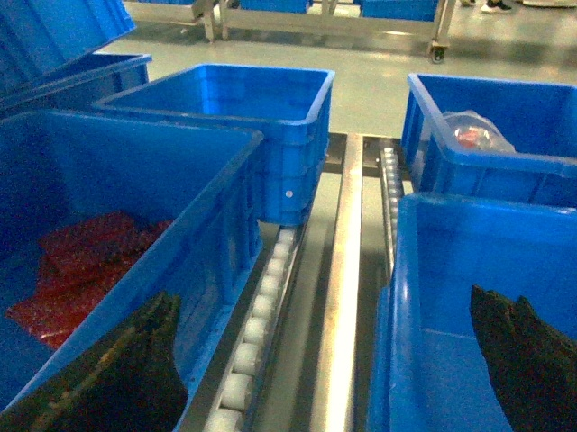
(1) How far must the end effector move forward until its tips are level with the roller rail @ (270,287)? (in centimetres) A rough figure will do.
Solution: 28 cm
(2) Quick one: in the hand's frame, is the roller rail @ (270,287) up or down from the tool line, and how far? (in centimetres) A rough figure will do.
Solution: 23 cm down
